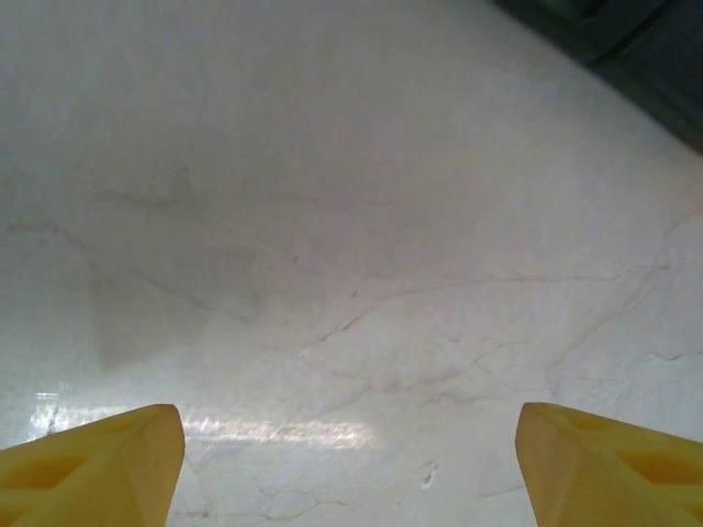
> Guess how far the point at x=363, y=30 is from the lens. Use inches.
About 5.5 in
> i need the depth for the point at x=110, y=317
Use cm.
About 12.3 cm
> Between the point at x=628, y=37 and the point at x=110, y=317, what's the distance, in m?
About 0.176 m
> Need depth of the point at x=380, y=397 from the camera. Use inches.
About 6.4 in
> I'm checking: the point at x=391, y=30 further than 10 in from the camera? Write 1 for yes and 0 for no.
0
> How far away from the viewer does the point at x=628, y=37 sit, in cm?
About 13.0 cm
